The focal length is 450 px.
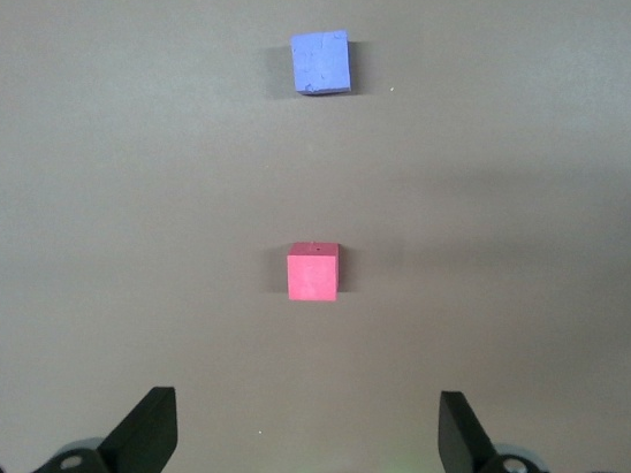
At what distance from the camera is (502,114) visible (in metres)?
0.540

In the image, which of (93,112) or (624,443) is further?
(624,443)

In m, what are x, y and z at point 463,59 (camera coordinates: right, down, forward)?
(0.178, -0.213, 0.530)

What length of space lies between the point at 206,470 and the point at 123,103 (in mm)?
561

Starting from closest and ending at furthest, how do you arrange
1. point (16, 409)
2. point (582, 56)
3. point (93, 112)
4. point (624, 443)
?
point (582, 56) → point (93, 112) → point (624, 443) → point (16, 409)

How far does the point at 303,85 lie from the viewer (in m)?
0.496

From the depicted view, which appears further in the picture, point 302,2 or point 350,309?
point 350,309

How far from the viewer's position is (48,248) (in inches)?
25.08

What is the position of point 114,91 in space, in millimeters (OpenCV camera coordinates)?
(-253, -183, 577)

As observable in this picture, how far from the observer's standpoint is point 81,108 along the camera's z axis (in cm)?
58.6

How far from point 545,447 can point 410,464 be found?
0.672 feet

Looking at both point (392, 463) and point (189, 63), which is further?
point (392, 463)

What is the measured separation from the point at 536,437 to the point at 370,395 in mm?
259

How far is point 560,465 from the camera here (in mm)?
651

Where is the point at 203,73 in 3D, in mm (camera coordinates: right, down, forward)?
(-138, -202, 561)

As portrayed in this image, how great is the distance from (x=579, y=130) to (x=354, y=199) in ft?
0.958

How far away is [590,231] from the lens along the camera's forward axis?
0.565 m

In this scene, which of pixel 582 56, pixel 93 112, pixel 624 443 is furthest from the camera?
pixel 624 443

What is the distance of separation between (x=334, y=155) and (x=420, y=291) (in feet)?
0.713

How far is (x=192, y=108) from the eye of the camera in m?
0.573

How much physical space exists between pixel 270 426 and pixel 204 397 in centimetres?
10.9

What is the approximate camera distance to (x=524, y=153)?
549mm

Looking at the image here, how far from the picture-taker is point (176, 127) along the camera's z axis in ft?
1.904
